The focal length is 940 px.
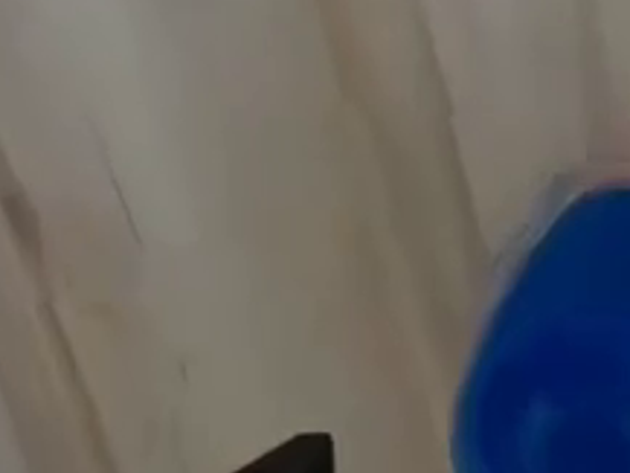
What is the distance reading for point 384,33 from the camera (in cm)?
23.5

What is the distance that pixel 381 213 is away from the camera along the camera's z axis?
242mm

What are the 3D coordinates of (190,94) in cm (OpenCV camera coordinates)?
(-2.9, -3.5, 24.8)

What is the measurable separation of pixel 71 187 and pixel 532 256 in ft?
0.448

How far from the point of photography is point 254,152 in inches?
9.71

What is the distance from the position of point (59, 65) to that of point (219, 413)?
9.7cm

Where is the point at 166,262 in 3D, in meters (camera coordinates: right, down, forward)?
(-0.037, 0.007, 0.256)

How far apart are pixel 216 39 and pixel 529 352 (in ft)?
0.422

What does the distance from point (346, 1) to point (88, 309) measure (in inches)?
4.13

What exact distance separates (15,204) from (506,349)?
154mm

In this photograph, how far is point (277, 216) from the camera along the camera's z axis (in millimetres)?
248

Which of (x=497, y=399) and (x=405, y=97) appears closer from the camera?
(x=497, y=399)

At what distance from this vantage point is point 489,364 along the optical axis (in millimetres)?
157

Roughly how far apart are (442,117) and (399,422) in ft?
0.267

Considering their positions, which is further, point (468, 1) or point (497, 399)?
point (468, 1)

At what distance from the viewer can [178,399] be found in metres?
0.262

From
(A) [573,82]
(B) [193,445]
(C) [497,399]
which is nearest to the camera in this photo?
(C) [497,399]

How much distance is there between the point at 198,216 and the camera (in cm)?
25.2

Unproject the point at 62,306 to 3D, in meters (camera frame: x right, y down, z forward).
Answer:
(-0.065, 0.019, 0.264)

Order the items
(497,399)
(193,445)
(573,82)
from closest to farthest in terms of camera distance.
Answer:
(497,399) < (573,82) < (193,445)

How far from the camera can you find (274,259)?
250mm

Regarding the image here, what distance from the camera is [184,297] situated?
25.7 centimetres
